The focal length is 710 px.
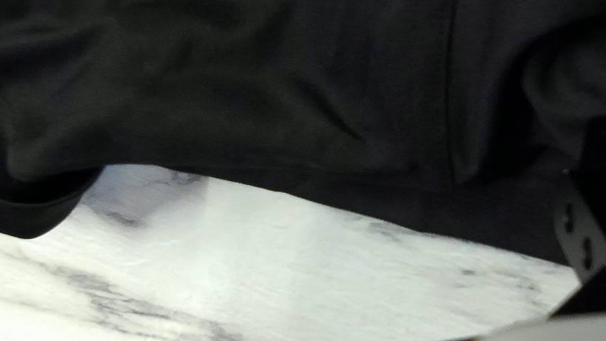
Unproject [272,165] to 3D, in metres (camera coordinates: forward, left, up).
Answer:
(0.214, 0.009, 0.002)

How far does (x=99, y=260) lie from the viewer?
323 millimetres

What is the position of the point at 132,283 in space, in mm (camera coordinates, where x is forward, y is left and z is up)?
(325, 76, -51)

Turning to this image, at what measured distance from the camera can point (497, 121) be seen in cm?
18.1

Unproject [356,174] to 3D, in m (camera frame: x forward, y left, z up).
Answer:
(0.212, -0.016, -0.001)

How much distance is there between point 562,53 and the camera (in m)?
0.163

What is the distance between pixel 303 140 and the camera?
0.686ft

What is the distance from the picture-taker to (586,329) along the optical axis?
0.255 ft

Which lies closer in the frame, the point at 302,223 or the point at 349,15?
the point at 349,15

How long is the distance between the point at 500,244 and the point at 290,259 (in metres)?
0.085

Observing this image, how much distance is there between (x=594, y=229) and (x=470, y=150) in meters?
0.064

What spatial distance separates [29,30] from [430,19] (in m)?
0.135

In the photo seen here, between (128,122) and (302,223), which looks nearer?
(128,122)

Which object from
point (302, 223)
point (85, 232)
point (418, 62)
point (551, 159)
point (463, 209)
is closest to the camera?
point (418, 62)

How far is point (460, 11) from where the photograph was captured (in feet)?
0.569

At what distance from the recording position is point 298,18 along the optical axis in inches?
7.96

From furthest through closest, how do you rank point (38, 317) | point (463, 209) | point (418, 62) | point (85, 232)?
point (38, 317), point (85, 232), point (463, 209), point (418, 62)

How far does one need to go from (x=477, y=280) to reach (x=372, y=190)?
0.054m

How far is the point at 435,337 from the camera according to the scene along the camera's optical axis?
10.89 inches

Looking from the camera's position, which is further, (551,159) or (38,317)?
(38,317)

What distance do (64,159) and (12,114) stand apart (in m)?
0.036

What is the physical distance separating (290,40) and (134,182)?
111 mm

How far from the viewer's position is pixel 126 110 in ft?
0.702
